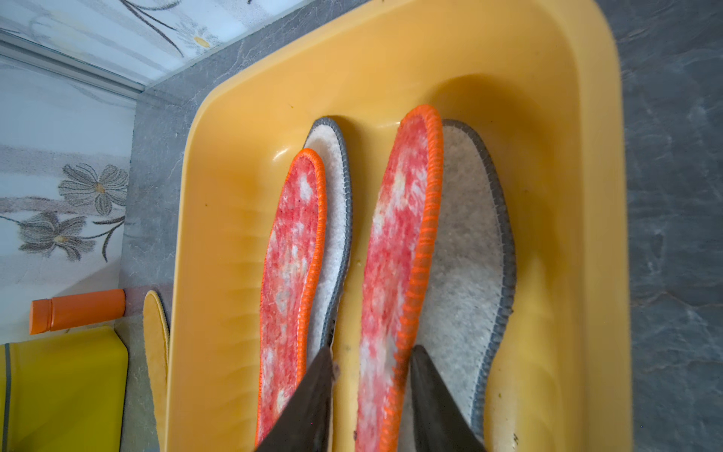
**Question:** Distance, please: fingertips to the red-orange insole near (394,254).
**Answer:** About 40 millimeters.

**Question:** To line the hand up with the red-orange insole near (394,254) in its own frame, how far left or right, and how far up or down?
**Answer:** Right: 11 millimeters, up: 31 millimeters.

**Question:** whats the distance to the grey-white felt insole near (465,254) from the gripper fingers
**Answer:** About 69 millimeters.

